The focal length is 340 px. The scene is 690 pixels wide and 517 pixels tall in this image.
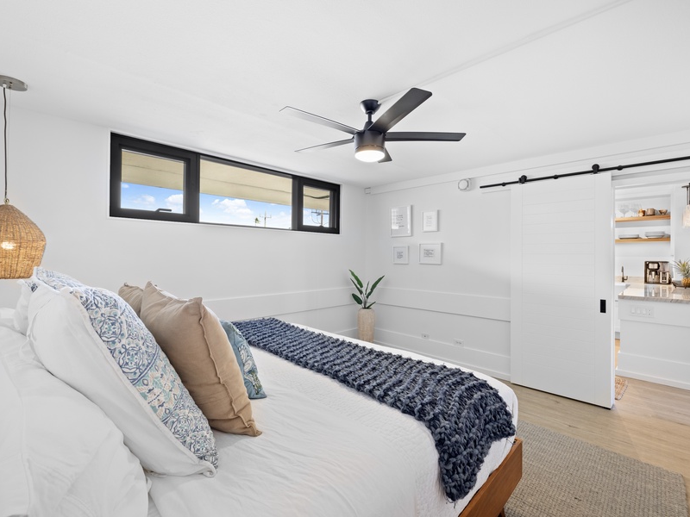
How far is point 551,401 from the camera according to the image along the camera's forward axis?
10.6 ft

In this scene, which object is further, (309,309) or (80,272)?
(309,309)

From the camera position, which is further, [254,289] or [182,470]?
[254,289]

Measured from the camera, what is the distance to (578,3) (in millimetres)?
1409

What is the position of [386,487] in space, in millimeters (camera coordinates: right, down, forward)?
(127, 697, 1048)

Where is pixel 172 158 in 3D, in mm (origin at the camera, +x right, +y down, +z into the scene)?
(-1624, -935, 3209)

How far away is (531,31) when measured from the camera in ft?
5.18

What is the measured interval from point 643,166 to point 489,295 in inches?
70.1

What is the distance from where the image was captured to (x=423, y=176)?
14.2ft

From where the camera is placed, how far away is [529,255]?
3.54m

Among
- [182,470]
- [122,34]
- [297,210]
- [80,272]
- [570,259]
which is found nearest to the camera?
[182,470]

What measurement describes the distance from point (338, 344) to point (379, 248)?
290cm

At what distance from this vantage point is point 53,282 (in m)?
1.29

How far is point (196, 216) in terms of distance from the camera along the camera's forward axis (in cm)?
333

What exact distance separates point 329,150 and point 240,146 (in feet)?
2.77

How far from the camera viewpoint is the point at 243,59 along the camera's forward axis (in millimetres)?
1813

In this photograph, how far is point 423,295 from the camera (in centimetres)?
447

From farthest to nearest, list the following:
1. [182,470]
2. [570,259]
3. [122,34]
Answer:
1. [570,259]
2. [122,34]
3. [182,470]

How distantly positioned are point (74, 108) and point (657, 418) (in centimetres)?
512

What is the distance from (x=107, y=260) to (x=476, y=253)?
3.65 metres

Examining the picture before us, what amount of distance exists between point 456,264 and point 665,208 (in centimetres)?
424

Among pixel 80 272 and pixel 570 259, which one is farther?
pixel 570 259

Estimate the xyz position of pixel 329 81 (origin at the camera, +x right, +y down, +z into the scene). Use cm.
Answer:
(-9, -104, 201)
